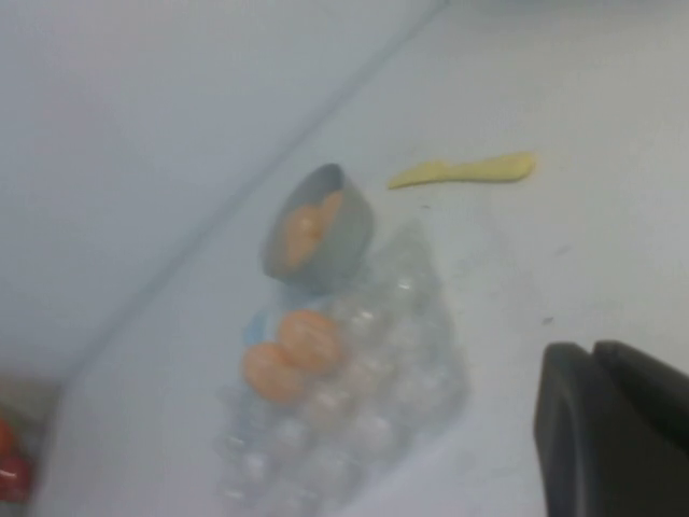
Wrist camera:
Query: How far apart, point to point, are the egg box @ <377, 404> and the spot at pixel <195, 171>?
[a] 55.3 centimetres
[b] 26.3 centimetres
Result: [a] 55.3 centimetres
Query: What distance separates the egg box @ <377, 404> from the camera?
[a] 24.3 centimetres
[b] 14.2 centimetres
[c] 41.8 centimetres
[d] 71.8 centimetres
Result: [c] 41.8 centimetres
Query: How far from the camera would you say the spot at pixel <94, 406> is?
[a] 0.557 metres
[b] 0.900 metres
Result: [b] 0.900 metres
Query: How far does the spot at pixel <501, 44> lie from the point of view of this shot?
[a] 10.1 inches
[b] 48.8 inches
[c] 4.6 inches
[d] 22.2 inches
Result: [d] 22.2 inches
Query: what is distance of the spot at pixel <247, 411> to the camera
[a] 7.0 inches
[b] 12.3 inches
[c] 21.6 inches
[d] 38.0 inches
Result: [c] 21.6 inches
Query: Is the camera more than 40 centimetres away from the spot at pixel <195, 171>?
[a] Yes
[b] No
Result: [a] Yes
